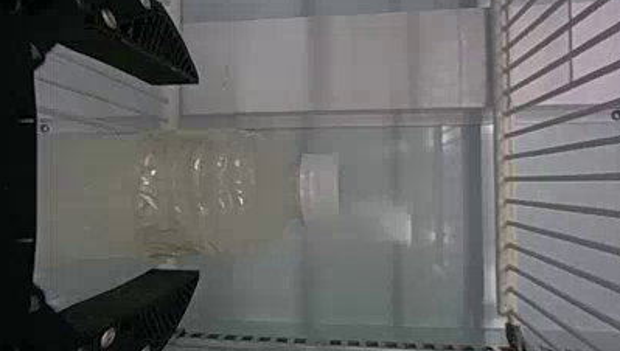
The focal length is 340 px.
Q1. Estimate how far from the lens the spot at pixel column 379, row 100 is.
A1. Depth: 28.5 cm.

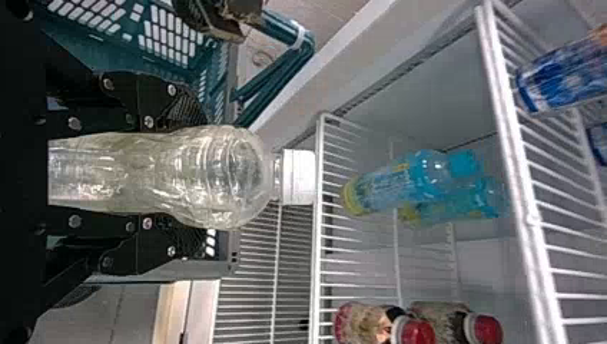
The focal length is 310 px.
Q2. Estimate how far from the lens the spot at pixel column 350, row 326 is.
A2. Depth: 39.7 cm.

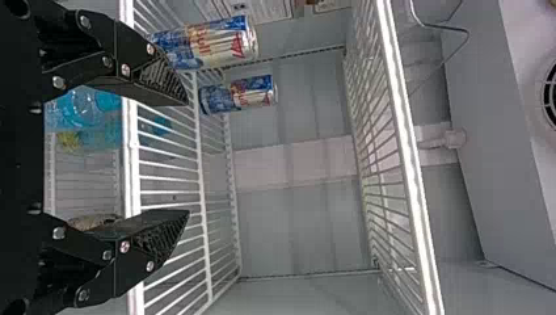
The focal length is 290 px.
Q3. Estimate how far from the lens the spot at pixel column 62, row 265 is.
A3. Depth: 10.9 cm.

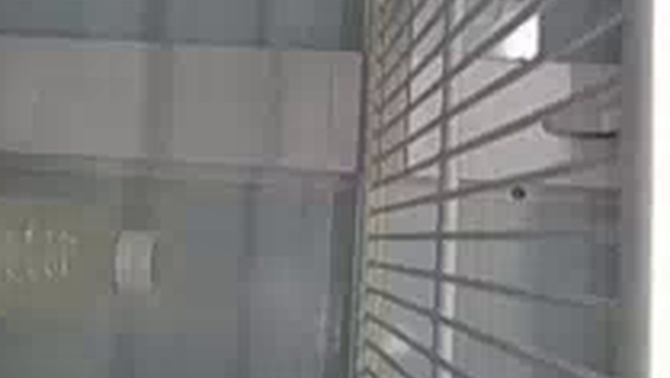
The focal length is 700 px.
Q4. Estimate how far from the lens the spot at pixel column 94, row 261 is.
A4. Depth: 31.1 cm.

